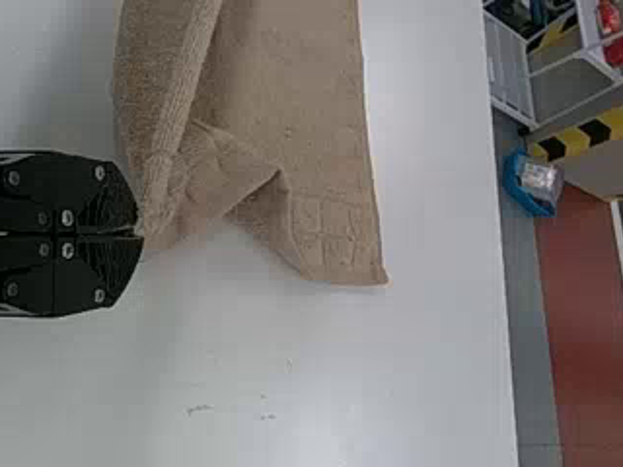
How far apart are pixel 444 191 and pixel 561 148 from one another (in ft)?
7.05

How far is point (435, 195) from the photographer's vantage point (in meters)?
0.43

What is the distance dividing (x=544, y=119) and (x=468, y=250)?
207.7cm

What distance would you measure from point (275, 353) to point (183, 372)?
66 millimetres

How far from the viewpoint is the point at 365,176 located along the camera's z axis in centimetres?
38.3

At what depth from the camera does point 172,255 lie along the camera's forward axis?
0.885ft

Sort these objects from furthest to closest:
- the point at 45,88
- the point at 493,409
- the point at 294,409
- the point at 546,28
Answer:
the point at 546,28 → the point at 493,409 → the point at 294,409 → the point at 45,88

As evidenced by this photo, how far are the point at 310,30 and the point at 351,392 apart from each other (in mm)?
317

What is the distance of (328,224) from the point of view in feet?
1.13

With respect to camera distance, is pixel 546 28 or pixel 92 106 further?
pixel 546 28

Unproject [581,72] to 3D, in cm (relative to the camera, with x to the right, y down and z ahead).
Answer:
(126.7, -75.9, 206.4)

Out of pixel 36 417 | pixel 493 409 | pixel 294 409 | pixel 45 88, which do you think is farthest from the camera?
pixel 493 409

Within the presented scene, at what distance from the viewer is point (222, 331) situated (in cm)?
27.8

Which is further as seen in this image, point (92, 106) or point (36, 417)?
point (92, 106)

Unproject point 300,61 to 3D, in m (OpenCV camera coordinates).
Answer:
(-0.010, -0.152, 0.372)

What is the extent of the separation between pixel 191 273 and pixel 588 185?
282.9cm

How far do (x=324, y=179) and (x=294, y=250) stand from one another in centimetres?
7.0

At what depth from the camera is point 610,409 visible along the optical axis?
2.12m

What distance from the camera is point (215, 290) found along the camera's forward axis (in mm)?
282

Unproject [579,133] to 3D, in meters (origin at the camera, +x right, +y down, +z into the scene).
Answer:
(1.272, -0.479, 2.089)

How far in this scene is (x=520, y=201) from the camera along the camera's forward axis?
82.18 inches

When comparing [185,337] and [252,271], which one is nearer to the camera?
[185,337]

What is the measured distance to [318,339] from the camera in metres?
0.32
